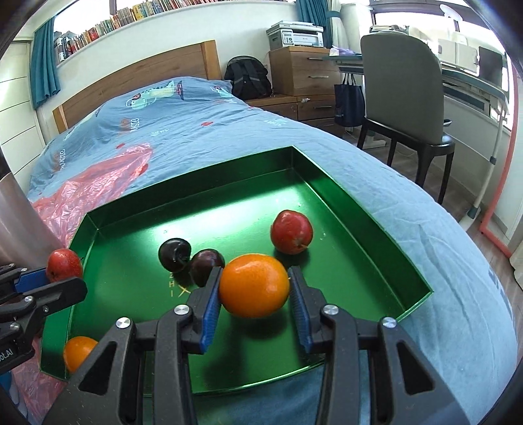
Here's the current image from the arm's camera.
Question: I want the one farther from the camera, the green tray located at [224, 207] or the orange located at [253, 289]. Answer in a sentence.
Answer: In terms of distance to the camera, between the green tray located at [224, 207] and the orange located at [253, 289] the larger belongs to the green tray.

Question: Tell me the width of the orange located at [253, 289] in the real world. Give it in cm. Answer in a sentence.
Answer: Side to side, the width of the orange located at [253, 289] is about 4 cm.

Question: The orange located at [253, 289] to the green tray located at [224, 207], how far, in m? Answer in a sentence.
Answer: The green tray located at [224, 207] lies at a distance from the orange located at [253, 289] of about 0.13 m.

